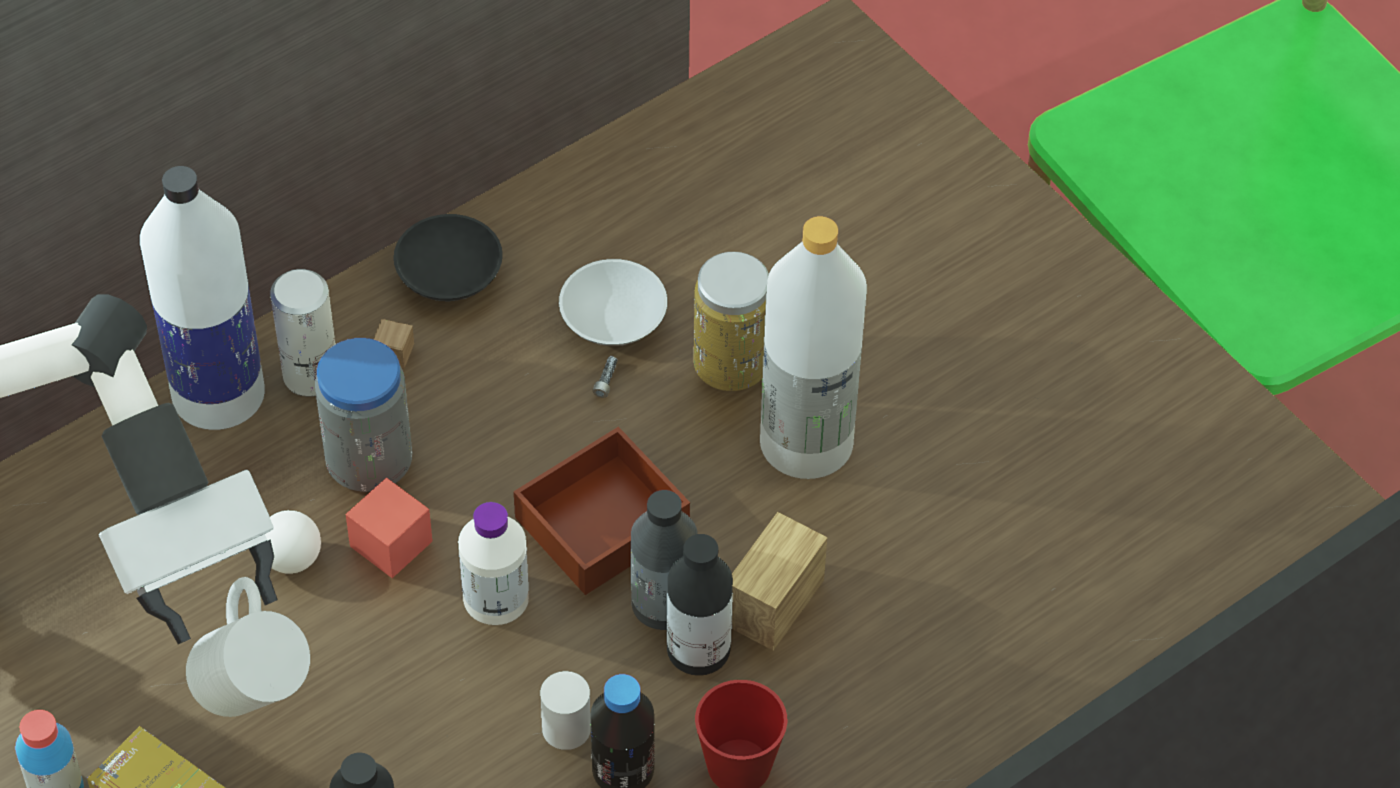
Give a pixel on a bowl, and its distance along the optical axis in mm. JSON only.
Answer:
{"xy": [448, 257], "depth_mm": 3144}

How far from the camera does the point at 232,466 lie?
9.833 feet

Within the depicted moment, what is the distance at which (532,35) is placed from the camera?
355.9 cm

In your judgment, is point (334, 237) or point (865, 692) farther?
point (334, 237)

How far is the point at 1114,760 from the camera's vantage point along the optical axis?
8.223 ft

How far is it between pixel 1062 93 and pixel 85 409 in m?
1.41

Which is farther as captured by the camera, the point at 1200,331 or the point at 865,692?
the point at 1200,331

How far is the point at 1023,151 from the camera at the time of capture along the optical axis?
13.641 feet

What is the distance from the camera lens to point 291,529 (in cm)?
288.8

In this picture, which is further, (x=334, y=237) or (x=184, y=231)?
(x=334, y=237)

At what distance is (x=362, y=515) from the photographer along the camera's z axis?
9.519 feet

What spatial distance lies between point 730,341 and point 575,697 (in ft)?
1.30

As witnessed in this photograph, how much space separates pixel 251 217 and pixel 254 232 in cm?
2.6

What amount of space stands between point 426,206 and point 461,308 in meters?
0.56

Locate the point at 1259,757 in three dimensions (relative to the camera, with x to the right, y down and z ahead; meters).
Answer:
(0.476, 0.310, 2.737)

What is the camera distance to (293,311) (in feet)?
9.65

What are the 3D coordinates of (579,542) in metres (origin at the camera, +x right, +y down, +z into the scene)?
(-0.111, 0.136, 2.947)

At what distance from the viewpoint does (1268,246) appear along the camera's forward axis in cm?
347.3
